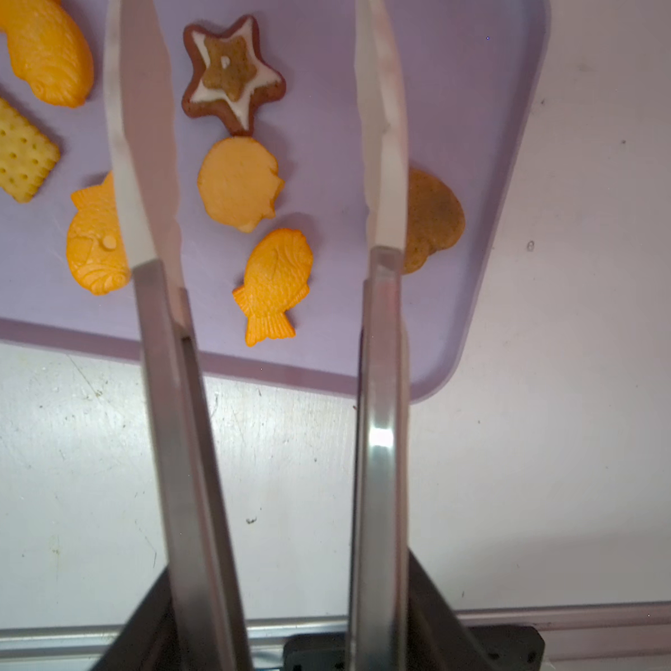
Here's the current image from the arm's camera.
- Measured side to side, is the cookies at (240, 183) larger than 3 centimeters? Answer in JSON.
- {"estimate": true}
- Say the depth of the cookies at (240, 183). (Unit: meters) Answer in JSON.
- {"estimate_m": 0.196}
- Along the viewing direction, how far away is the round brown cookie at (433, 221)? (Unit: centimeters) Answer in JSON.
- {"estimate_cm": 21.0}
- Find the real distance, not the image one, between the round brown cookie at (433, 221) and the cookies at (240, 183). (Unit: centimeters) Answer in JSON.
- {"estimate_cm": 10.8}
